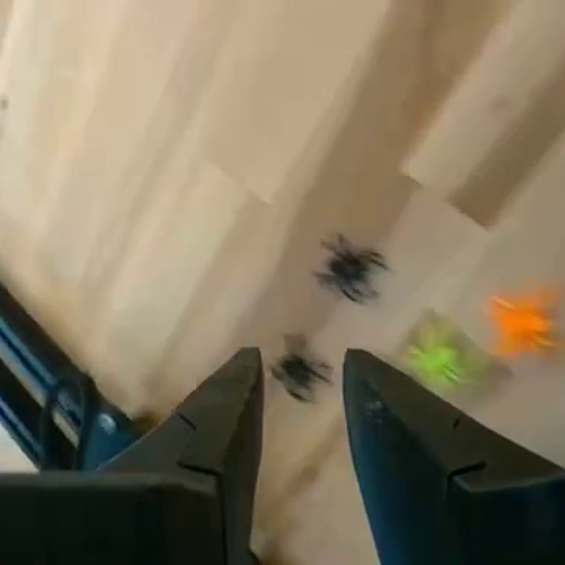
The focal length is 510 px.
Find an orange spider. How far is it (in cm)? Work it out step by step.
Position in the image: (524, 320)
Edges: (521, 293), (529, 355)
Size in the image = √((529 − 521)² + (355 − 293)²) = 63 px
Physical size ≈ 2.5 cm
Distance from the camera = focal length × physical size ÷ size in the image = 510 × 2.5 ÷ 63 = 20.2 cm
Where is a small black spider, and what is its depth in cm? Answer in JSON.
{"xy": [302, 374], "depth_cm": 25.5}
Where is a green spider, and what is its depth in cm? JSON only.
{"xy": [440, 357], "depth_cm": 21.8}
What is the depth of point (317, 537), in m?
0.27
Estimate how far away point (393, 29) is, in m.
0.21
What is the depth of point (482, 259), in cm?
20.4
